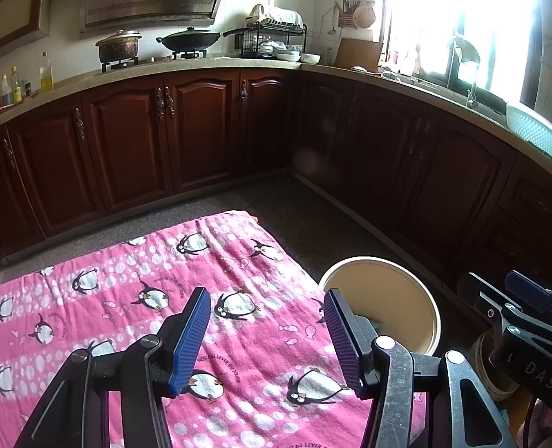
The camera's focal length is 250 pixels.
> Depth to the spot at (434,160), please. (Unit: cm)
It's 86.5 cm away.
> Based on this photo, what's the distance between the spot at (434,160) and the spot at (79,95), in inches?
I get 59.6 in.
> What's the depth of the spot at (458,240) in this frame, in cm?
The camera is 86.5 cm from the spot at (458,240).
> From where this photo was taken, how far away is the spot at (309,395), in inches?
Close to 8.3 in.
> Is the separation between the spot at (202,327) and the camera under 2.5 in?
no
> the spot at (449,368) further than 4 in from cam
no
